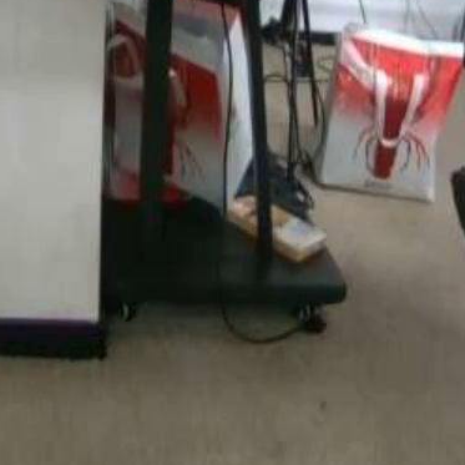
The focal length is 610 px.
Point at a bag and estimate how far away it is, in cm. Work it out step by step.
Location: (390, 94)
Endpoints: (325, 101), (443, 122)
Size in pixels = √((443 - 325)² + (122 - 101)²) = 120 px
Real size ≈ 27.5 cm
Distance = focal length × real size / size in pixels = 610 × 27.5 / 120 = 139.8 cm
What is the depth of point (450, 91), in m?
1.44
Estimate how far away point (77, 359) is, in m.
0.94
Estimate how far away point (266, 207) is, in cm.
103.0
